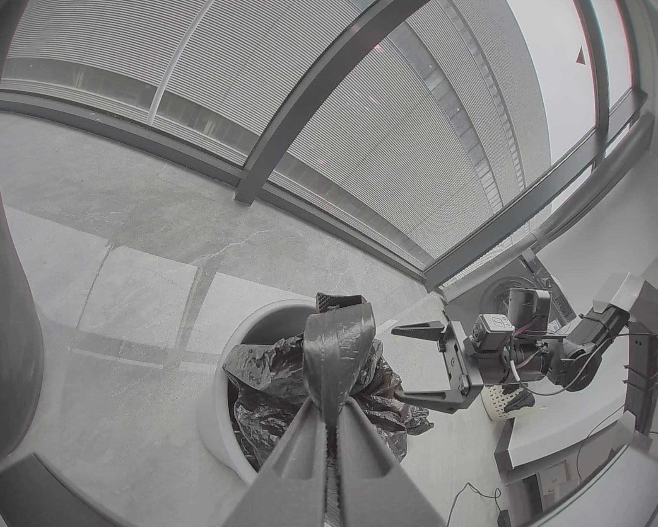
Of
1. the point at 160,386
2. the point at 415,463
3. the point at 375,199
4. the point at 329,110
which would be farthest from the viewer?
the point at 375,199

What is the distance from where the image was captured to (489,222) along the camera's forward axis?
1247 mm

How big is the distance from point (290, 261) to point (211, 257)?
0.263 metres

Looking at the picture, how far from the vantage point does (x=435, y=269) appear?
151.3 cm

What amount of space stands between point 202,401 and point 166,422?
0.233ft

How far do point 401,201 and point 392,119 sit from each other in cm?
41.4

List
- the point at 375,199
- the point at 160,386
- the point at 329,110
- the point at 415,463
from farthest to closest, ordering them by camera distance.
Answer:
the point at 375,199 > the point at 329,110 > the point at 415,463 > the point at 160,386

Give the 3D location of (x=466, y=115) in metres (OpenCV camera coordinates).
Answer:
(0.573, -0.635, 0.717)

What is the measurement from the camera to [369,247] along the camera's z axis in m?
1.153

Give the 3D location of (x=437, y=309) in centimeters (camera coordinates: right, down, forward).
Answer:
(80.4, 33.5, 146.7)

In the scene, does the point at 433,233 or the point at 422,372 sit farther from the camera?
the point at 433,233

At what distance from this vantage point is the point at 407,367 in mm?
744

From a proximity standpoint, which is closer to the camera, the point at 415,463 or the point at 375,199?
the point at 415,463

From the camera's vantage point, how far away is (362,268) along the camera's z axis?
40.49 inches

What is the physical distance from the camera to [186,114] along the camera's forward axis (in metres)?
0.550

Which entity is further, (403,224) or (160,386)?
(403,224)

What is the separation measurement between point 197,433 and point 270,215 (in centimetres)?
70.5

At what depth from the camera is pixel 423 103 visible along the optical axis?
67.5 centimetres

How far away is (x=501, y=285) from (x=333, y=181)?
1.371m

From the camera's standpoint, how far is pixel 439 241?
1342 millimetres

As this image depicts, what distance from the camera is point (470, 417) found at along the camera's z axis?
83.9 centimetres

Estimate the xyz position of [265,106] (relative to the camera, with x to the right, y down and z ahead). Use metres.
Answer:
(-0.207, -0.519, 0.609)

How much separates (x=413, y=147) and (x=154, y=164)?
96.4 centimetres
